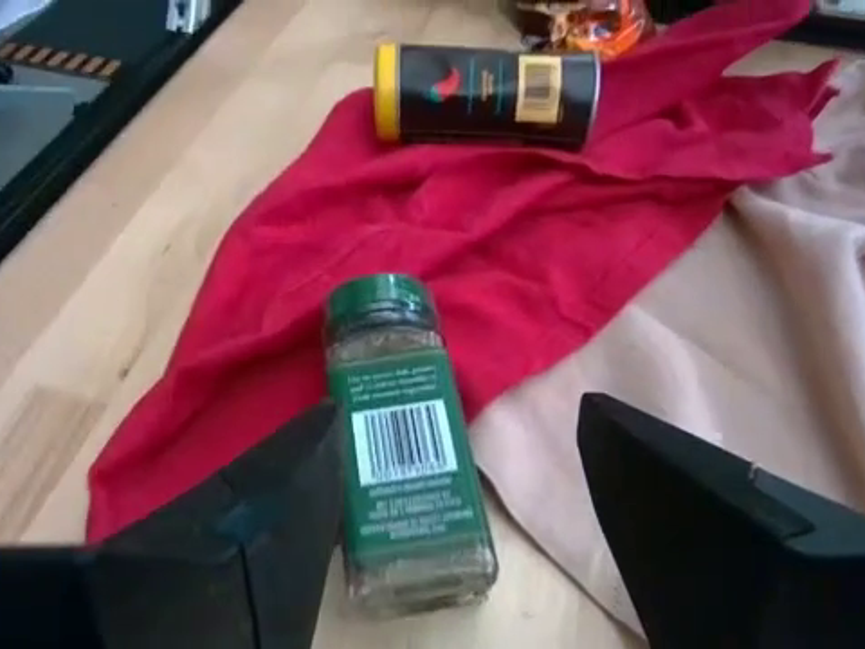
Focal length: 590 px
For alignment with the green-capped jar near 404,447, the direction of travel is left.
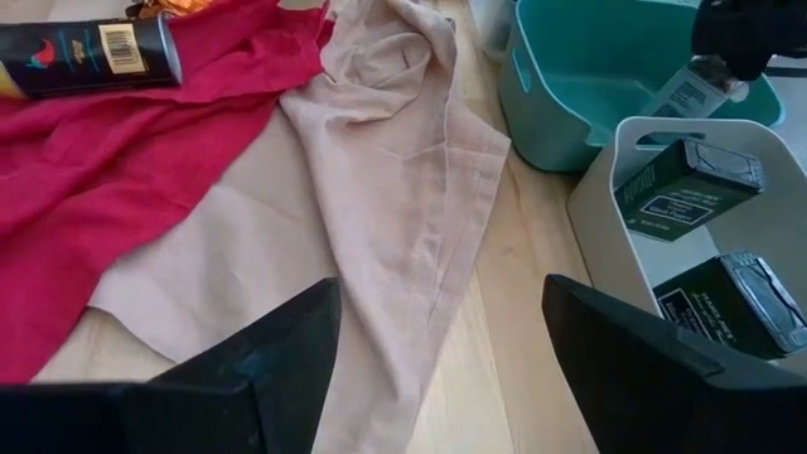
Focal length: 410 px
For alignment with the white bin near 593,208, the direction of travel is right.
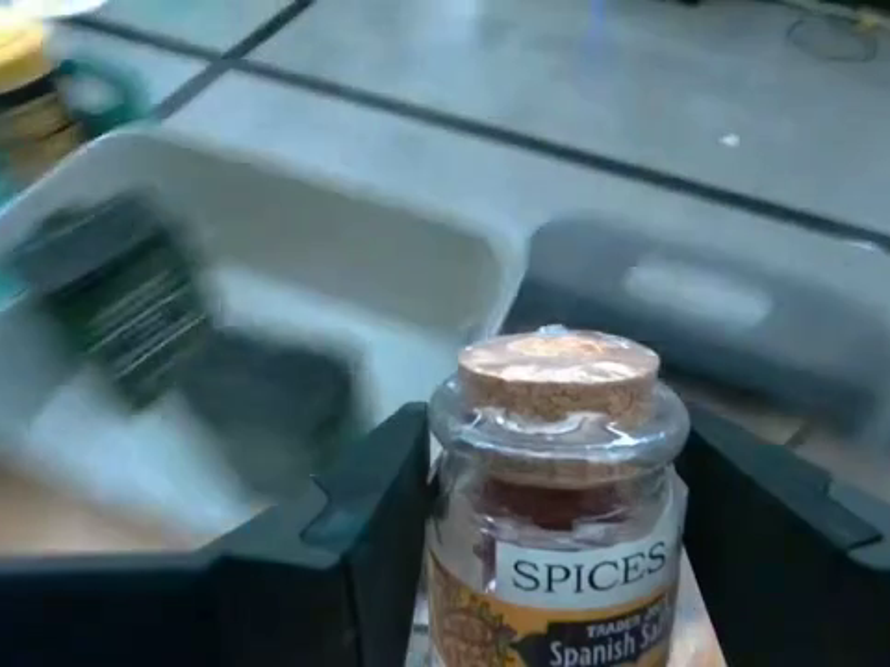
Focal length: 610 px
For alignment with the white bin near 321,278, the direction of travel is left.
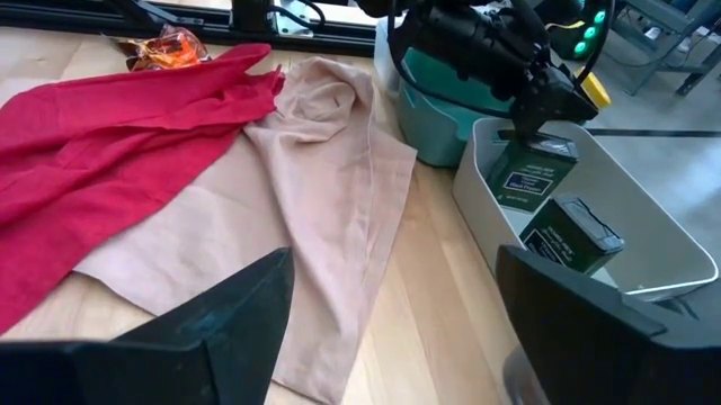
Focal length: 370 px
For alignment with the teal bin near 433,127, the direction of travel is right.
